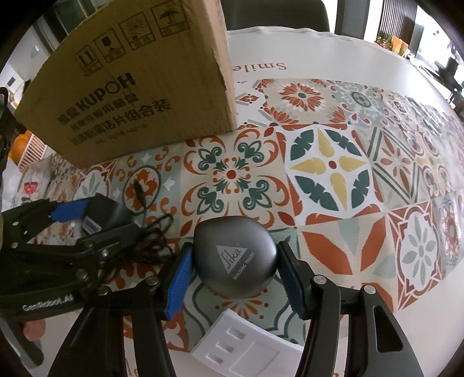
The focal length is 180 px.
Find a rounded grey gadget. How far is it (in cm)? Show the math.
Location: (234, 250)
Edges: (193, 257), (277, 257)
Span in pixels = 277 - 193 = 84 px
True span ≈ 5.2 cm
Distance from the camera = focal length * true span / span in pixels = 180 * 5.2 / 84 = 11.1 cm
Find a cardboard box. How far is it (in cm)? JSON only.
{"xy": [142, 76], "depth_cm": 9.0}
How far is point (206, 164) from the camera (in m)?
0.159
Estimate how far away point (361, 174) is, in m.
0.135
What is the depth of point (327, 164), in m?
0.143
